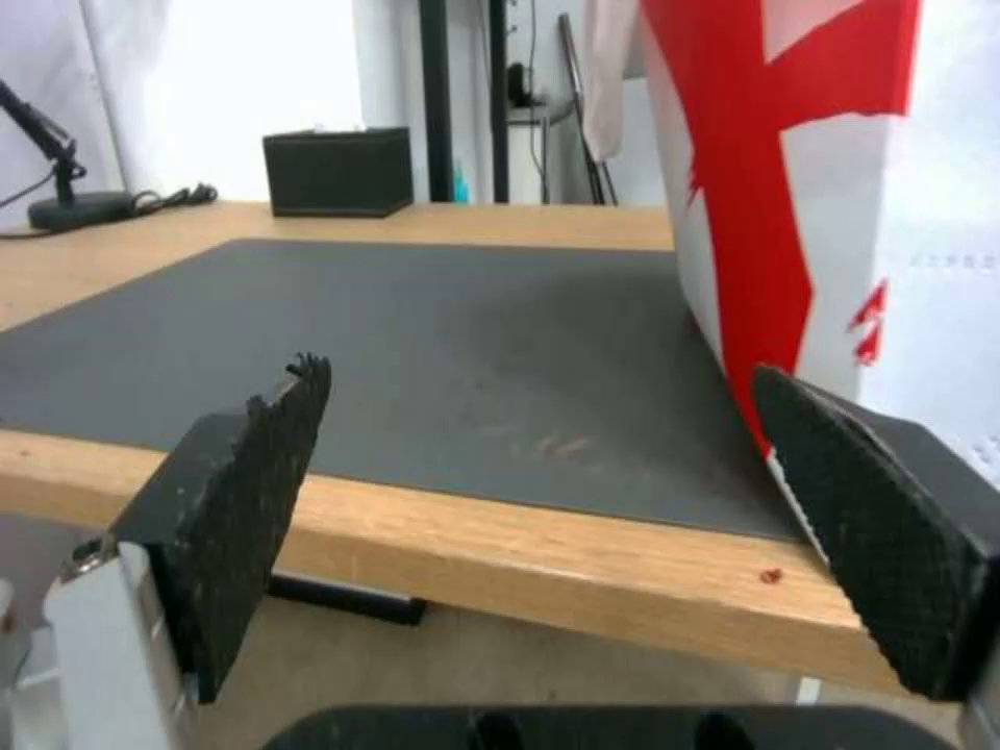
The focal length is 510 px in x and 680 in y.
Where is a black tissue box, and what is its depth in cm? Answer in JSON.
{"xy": [321, 173], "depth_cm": 79.8}
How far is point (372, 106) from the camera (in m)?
0.928
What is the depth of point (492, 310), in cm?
46.5
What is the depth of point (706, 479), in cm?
27.2
